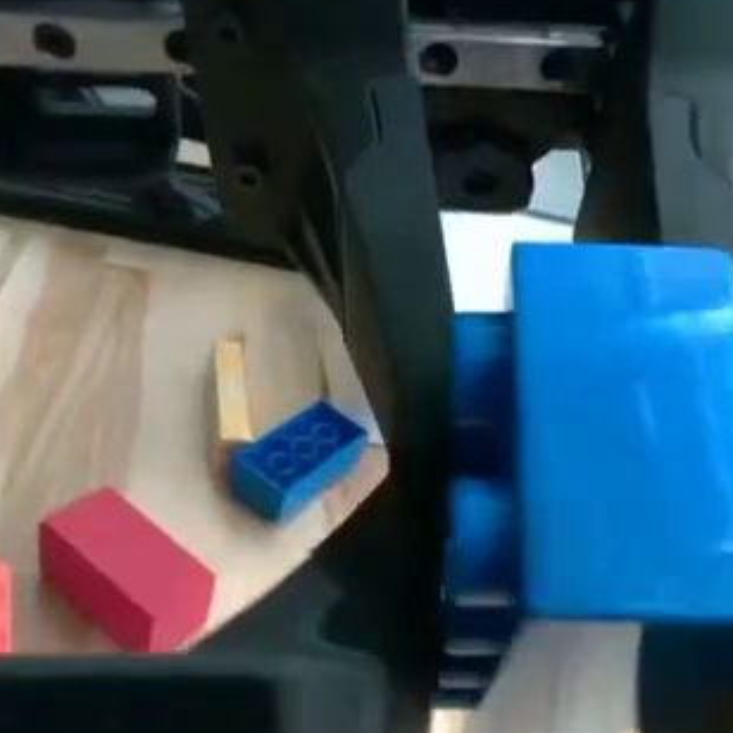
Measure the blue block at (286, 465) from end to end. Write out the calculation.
True span ≈ 6.5 cm
Opposite edges: (241, 500), (347, 419)
Span in the image = √((347 - 241)² + (500 - 419)²) = 133 px
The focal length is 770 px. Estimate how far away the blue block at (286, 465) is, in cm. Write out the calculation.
Distance from the camera = focal length · true span / span in the image = 770 · 6.5 / 133 = 37.6 cm
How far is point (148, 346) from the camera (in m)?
0.416
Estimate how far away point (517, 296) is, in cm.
7.8
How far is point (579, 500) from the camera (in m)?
0.066
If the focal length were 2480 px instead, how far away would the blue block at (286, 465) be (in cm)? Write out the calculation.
Distance from the camera = focal length · true span / span in the image = 2480 · 6.5 / 133 = 121.2 cm
